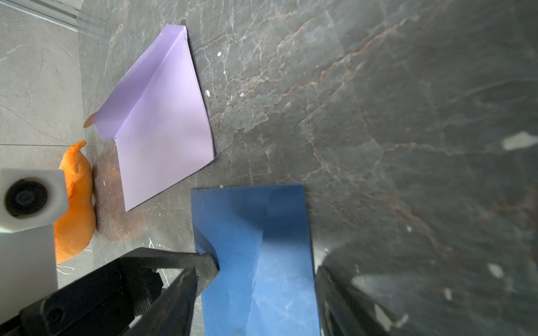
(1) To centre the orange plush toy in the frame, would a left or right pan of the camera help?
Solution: Left.
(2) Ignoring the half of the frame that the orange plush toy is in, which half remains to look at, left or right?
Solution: Right.
